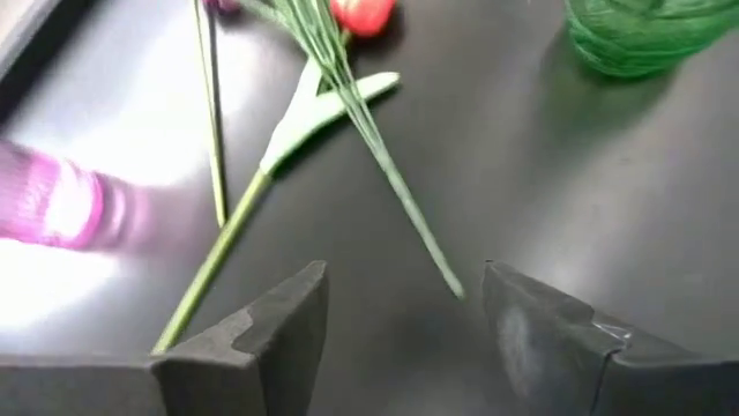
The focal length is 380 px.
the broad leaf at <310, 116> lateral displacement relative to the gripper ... 4.8 cm left
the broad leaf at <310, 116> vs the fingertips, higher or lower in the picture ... higher
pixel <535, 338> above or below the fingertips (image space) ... below
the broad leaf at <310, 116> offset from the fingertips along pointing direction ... 13.2 cm
